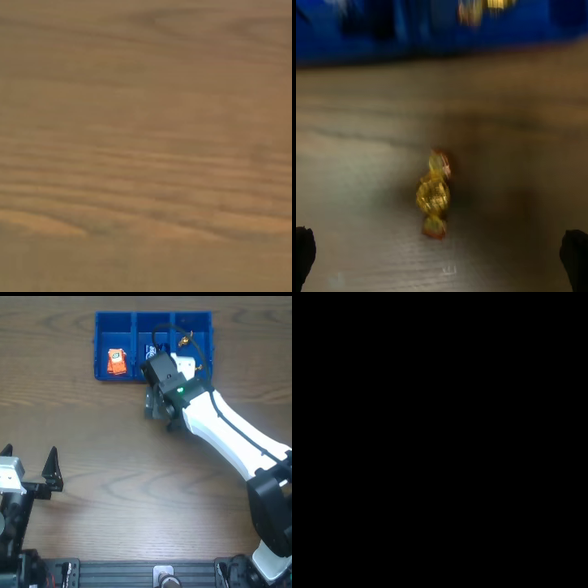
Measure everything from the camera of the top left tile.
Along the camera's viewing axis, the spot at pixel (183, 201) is 35.6 cm out.
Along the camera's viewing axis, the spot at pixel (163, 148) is 39.4 cm out.
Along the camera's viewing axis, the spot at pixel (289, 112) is 42.8 cm out.
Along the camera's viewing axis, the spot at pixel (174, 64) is 47.5 cm out.
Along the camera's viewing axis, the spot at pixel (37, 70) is 46.4 cm out.
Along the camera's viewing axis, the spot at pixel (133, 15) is 53.8 cm out.
